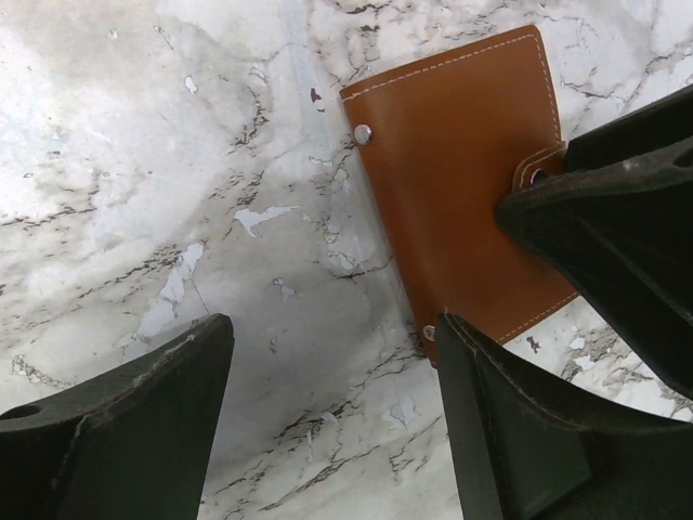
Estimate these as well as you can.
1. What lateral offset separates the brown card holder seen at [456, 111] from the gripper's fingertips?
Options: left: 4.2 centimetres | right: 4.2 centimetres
right: 4.2 centimetres
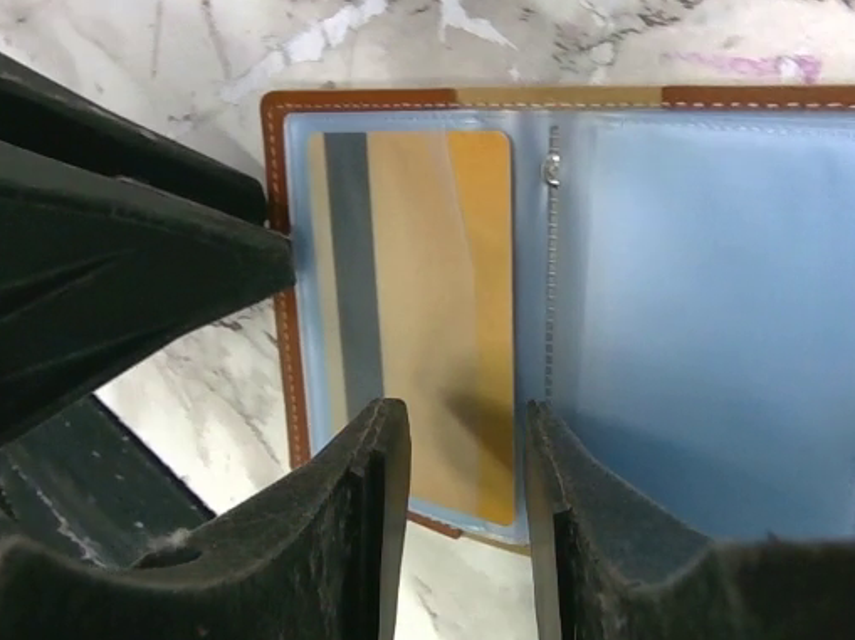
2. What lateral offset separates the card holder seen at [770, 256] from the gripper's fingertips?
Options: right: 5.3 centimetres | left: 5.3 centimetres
right: 5.3 centimetres
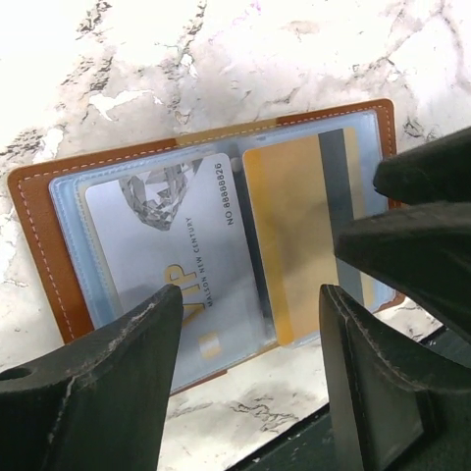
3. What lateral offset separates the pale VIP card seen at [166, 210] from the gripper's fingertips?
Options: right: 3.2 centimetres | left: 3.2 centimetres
left: 3.2 centimetres
